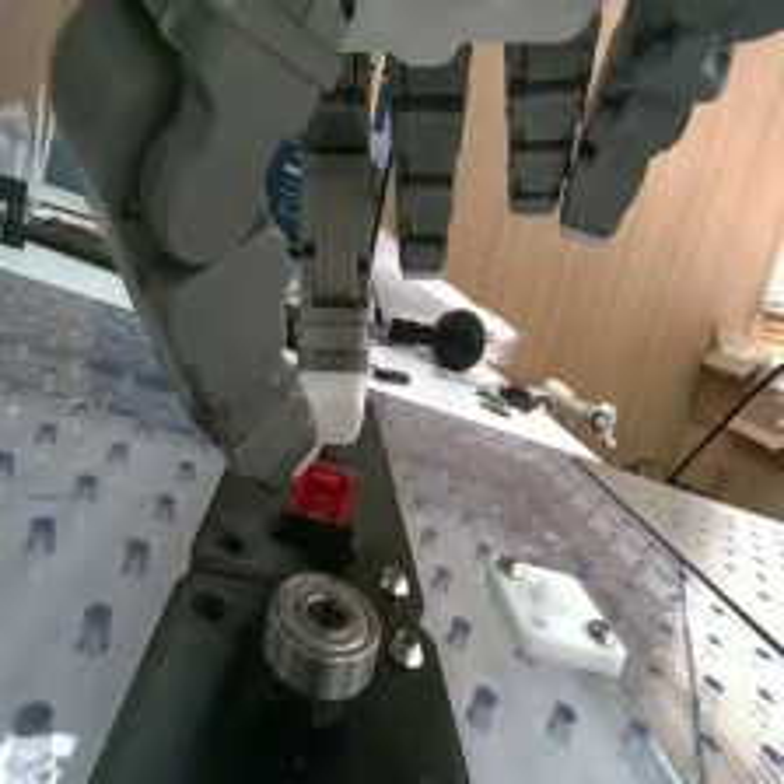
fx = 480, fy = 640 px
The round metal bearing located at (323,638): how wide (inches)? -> Approx. 0.9 in.
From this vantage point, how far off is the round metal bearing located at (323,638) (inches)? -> Approx. 3.7 in.
